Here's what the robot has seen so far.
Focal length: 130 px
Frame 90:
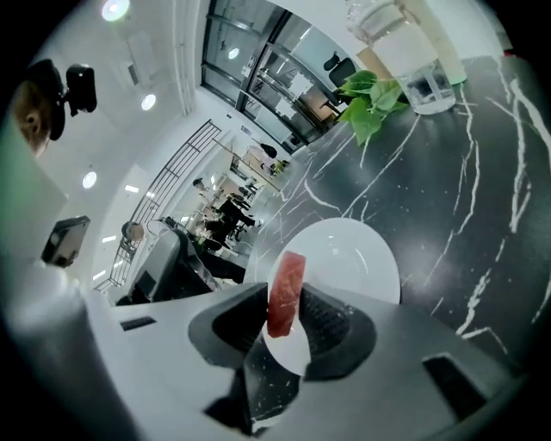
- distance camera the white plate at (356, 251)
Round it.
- Somewhere near 11 centimeters.
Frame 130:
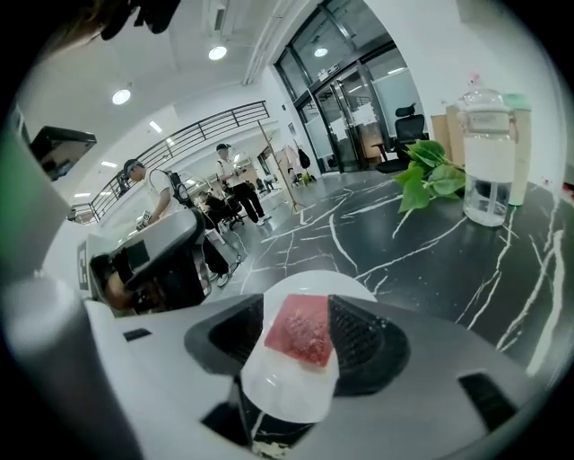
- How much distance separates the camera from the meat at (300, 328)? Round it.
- Maybe 10 centimeters.
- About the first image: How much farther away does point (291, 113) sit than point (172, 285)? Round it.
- Around 295 centimeters, I think.
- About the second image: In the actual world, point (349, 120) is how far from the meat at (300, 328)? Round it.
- ~409 centimeters
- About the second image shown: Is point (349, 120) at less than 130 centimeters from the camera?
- No
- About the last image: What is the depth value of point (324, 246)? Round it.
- Around 24 centimeters.
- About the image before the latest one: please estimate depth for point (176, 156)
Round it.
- I'd say 362 centimeters.
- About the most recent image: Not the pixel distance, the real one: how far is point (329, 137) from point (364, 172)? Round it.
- Somewhere around 145 centimeters.
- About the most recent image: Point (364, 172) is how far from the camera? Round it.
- Close to 318 centimeters.
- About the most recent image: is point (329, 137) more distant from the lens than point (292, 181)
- No
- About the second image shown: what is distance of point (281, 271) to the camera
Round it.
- Its depth is about 22 centimeters.
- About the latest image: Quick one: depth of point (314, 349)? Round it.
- 8 centimeters from the camera.
